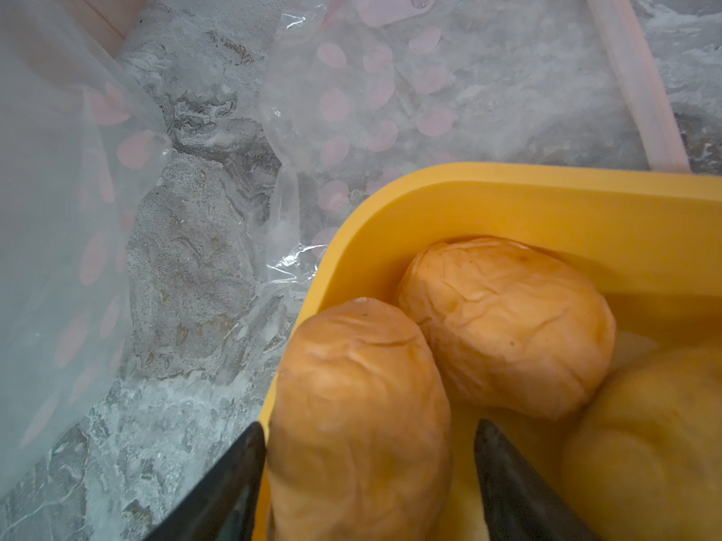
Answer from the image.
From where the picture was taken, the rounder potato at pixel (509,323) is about 4.1 inches away.
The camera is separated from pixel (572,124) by 6.8 inches.
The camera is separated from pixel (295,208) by 9.4 inches.
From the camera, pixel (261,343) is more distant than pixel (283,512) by 5.1 inches.
